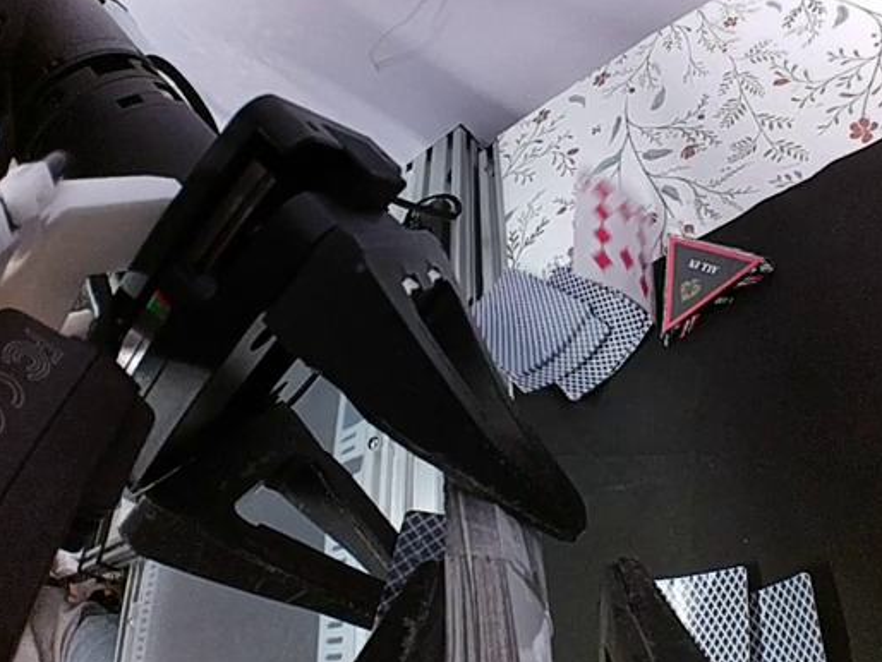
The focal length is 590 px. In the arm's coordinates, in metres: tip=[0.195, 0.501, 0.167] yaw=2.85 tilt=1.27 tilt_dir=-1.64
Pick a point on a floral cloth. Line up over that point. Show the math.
Floral cloth: at (869, 28)
Spot straight below the gripper: (759, 638)
Gap right in the image ≈ 0.185 m
Gap up in the image ≈ 0.313 m
Image right, in the arm's axes = (cos(yaw), sin(yaw)) = (cos(2.85), sin(2.85)) = (-0.958, 0.287)
Image up, in the arm's axes = (-sin(yaw), cos(yaw)) = (-0.287, -0.958)
Move = gap right × image right + gap up × image up = 0.185 × (-0.958, 0.287) + 0.313 × (-0.287, -0.958) = (-0.267, -0.247) m
Target = tip + move = (0.195, 0.501) + (-0.267, -0.247) = (-0.072, 0.254) m
Distance to move = √((-0.267)² + (-0.247)²) = 0.364 m
Already lined up (within 0.02 m)? 0.364 ≥ 0.02, so no
